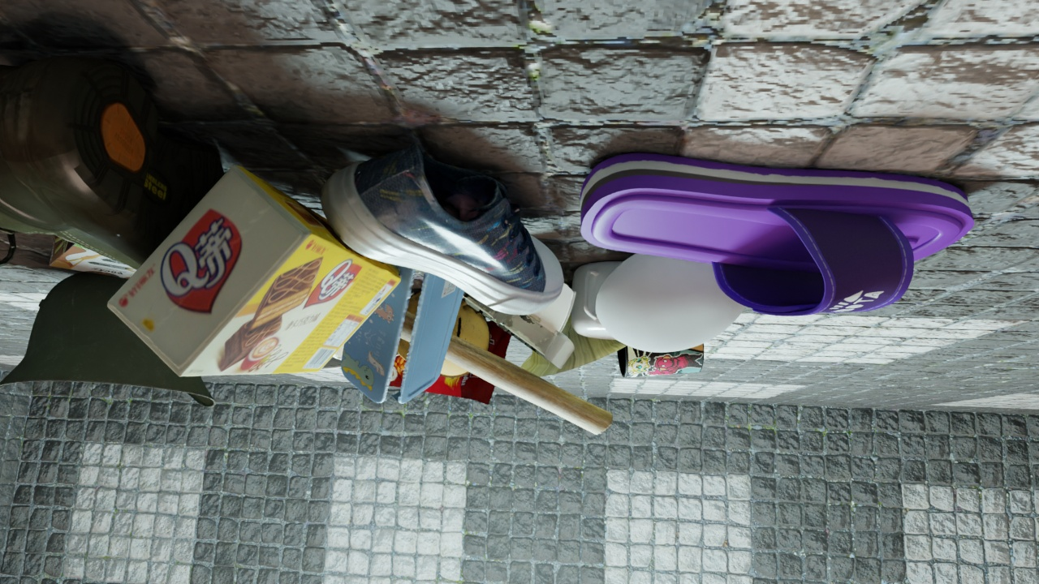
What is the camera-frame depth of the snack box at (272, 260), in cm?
51.6
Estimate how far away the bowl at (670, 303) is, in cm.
67.8
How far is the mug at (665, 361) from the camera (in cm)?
98.4
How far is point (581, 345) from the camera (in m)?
0.872
